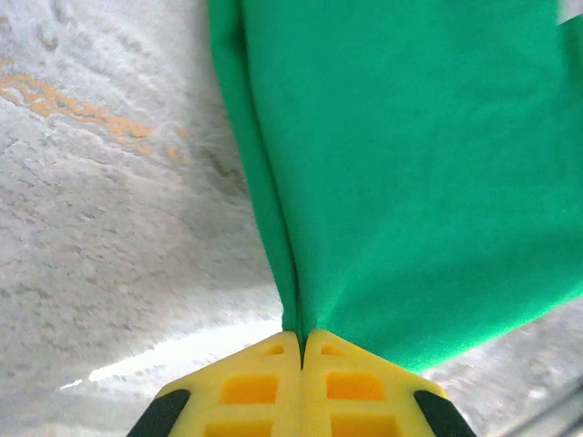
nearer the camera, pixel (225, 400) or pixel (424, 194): pixel (225, 400)
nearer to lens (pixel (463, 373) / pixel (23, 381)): pixel (23, 381)
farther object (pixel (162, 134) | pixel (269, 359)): pixel (162, 134)
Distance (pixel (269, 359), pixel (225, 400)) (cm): 1.2
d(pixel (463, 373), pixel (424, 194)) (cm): 12.4
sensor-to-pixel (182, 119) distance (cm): 13.1
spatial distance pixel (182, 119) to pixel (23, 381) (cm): 9.9
